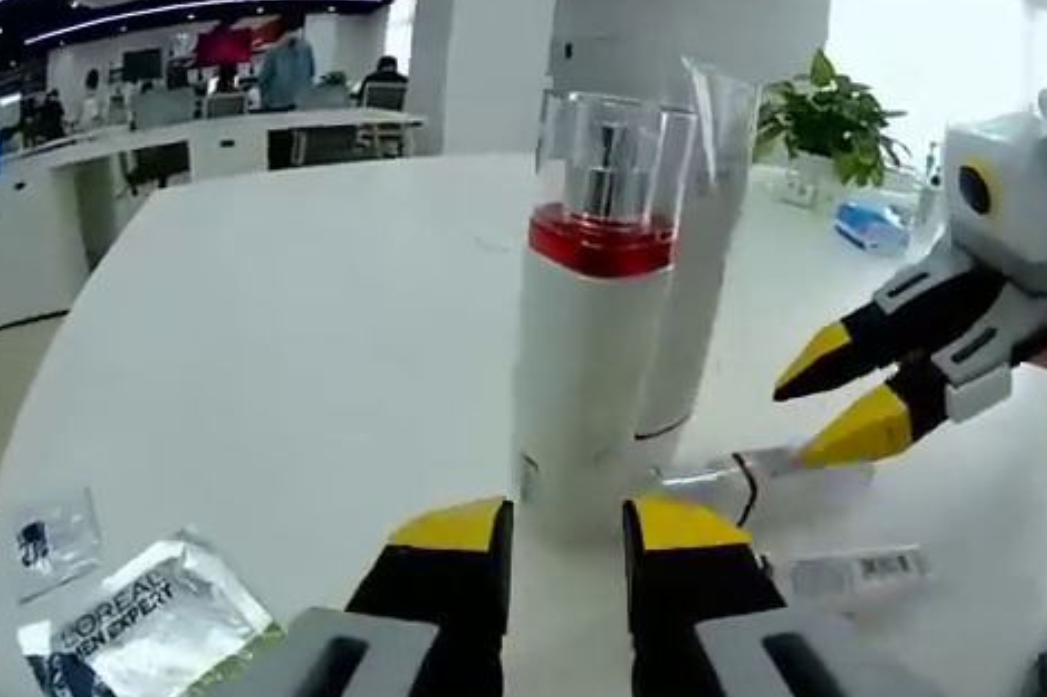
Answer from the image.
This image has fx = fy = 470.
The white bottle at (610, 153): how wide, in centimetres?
about 4.3 centimetres

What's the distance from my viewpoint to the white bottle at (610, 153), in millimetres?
about 125 millimetres

